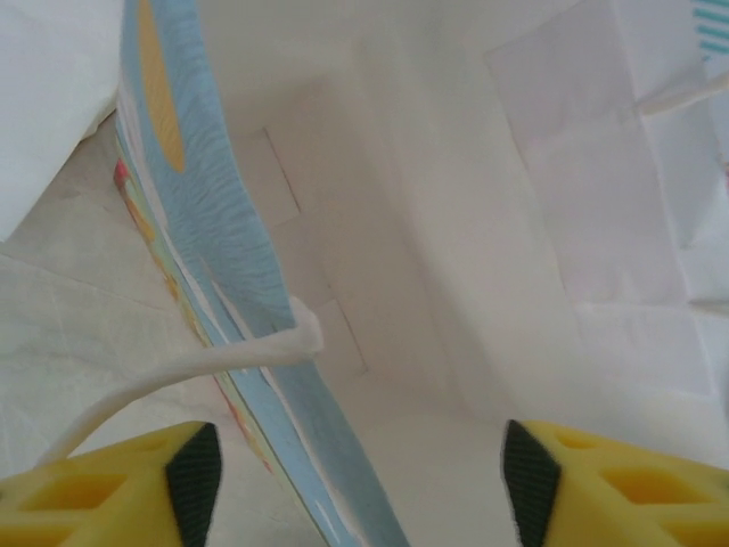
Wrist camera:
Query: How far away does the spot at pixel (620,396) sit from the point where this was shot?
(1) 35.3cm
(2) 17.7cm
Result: (2) 17.7cm
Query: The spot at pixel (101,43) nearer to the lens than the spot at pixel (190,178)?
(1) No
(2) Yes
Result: (1) No
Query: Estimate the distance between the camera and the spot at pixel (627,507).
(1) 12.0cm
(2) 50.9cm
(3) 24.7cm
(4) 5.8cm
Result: (4) 5.8cm
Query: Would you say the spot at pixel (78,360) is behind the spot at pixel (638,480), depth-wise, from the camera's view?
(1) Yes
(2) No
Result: (1) Yes
